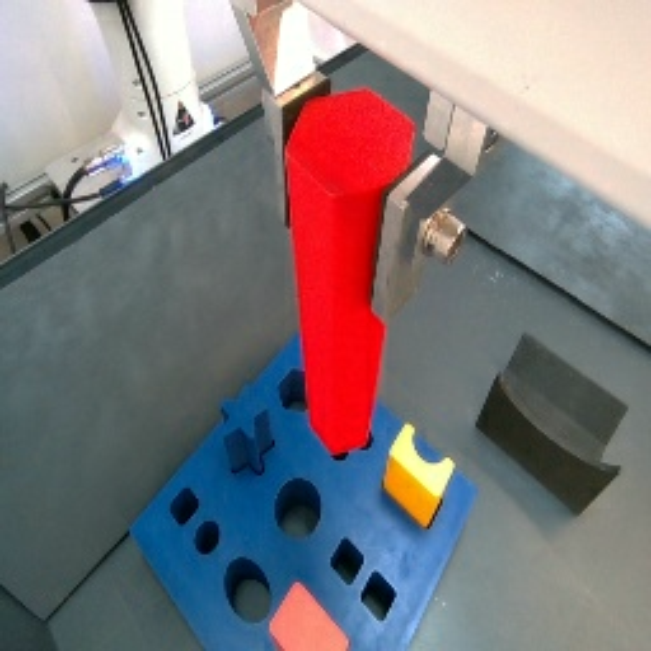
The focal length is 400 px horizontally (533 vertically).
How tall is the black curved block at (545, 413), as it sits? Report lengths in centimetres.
It stands 6.4 centimetres high.

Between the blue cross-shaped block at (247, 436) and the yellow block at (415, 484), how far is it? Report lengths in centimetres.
It's about 14.5 centimetres.

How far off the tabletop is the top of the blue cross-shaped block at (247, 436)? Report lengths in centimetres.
It reaches 9.8 centimetres.

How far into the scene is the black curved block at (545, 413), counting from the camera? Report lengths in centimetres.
About 45.9 centimetres.

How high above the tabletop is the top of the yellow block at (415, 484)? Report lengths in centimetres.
It reaches 10.0 centimetres.

